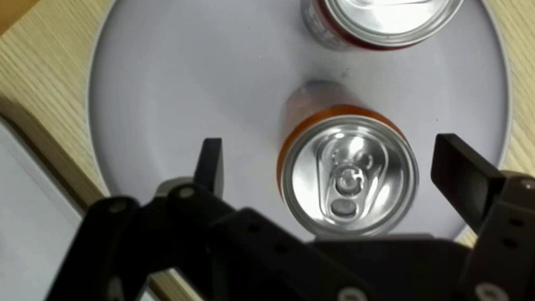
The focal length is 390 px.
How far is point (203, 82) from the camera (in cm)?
26.0
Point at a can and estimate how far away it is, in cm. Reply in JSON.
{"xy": [347, 166], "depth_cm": 15.7}
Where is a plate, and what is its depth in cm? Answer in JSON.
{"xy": [206, 51], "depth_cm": 25.6}
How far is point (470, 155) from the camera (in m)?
0.137
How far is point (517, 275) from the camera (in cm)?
7.2
